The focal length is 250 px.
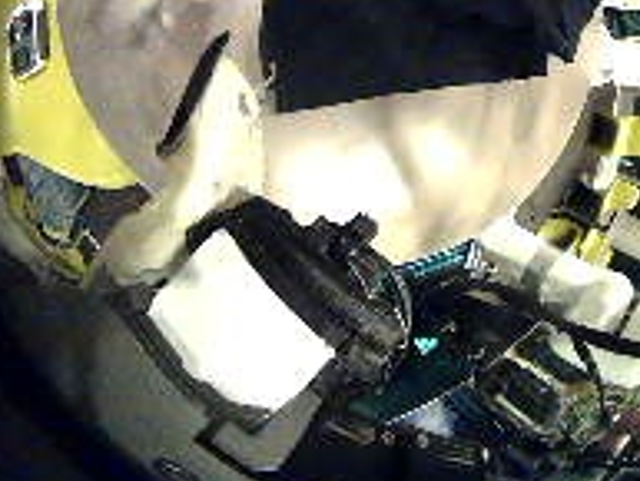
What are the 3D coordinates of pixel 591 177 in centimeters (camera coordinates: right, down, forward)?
(371.9, -36.5, 221.9)

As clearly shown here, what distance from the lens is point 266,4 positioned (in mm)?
125

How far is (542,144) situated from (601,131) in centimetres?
295.0

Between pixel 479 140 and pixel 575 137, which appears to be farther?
pixel 575 137

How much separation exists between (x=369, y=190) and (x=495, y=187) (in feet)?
0.72

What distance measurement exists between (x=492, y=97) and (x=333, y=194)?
225 millimetres

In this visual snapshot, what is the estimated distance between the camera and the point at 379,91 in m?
0.18

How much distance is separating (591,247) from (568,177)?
1.23m

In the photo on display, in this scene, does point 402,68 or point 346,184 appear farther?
point 346,184

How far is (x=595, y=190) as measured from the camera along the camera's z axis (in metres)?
1.86

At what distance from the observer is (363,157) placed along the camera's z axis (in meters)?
0.23

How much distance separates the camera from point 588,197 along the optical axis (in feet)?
6.59

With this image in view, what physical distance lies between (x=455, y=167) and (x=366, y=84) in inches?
6.55

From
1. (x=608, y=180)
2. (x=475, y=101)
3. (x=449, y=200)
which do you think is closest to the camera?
(x=475, y=101)

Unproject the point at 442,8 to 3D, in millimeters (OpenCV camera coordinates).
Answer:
(97, -190, 130)

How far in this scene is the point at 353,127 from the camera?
8.03 inches

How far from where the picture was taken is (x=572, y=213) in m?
2.02

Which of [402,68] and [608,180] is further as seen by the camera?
[608,180]

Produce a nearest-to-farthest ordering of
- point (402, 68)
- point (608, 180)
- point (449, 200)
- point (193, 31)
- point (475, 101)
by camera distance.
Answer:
point (193, 31) → point (402, 68) → point (475, 101) → point (449, 200) → point (608, 180)

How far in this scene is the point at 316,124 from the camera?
0.641 feet

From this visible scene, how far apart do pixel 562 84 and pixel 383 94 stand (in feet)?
1.25

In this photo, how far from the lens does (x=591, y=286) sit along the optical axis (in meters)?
0.29

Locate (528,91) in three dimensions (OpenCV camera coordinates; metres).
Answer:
(0.292, -0.182, 0.227)
